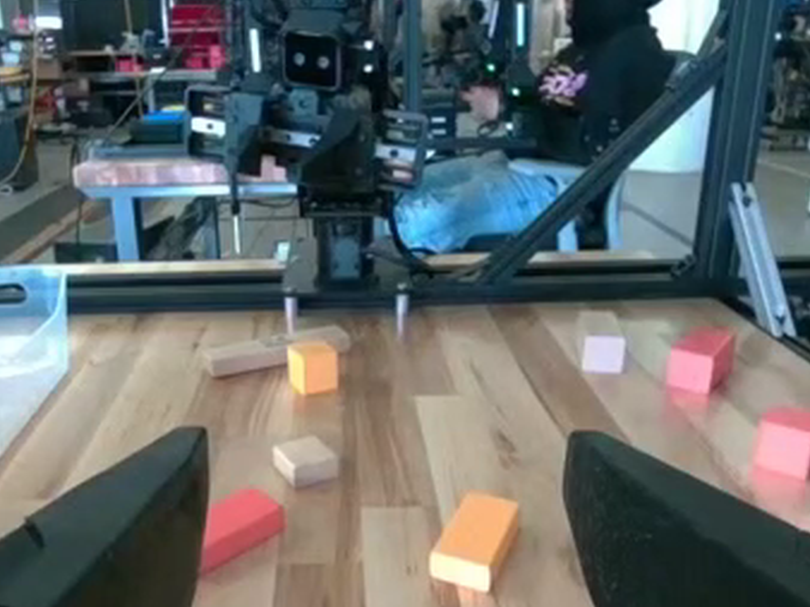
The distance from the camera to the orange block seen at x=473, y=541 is 378 millimeters.
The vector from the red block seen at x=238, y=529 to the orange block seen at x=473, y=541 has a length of 117 millimeters.
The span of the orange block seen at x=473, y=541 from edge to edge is 33 millimeters.
